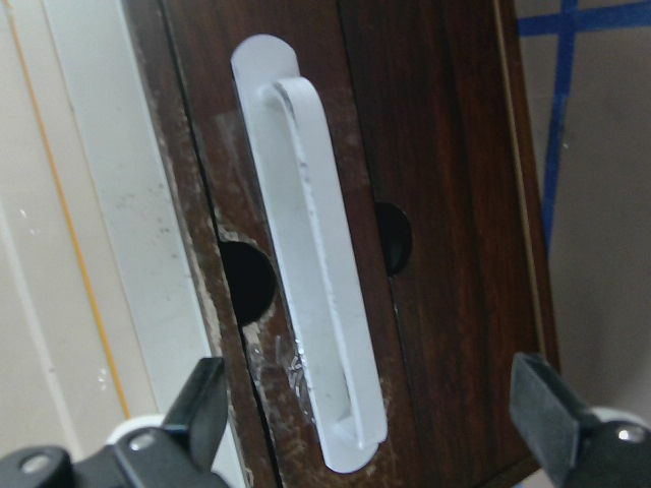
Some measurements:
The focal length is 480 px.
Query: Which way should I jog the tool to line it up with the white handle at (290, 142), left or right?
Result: left
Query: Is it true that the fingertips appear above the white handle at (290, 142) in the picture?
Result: no
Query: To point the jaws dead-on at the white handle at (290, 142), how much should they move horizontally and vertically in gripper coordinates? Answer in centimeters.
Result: 3.1 left, 7.0 up
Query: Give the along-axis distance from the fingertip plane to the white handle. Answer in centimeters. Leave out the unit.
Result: 5.4
